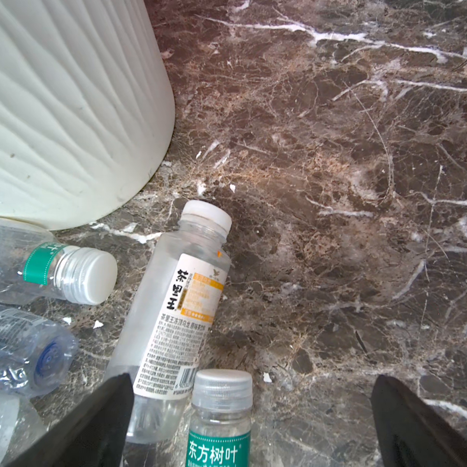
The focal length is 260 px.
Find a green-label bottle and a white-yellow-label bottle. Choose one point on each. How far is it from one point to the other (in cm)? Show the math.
Green-label bottle: at (221, 428), depth ≈ 15.8 cm
White-yellow-label bottle: at (174, 308), depth ≈ 16.9 cm
Difference in the image plane ≈ 7.3 cm
Depth difference = 16.9 - 15.8 = 1.1 cm
Straight-line distance = sqrt(difference in the image plane^2 + depth difference^2) = sqrt(7.3^2 + 1.1^2) = 7.4 cm
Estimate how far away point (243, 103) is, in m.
0.273
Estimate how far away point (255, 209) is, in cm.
24.3
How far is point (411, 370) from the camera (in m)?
0.201
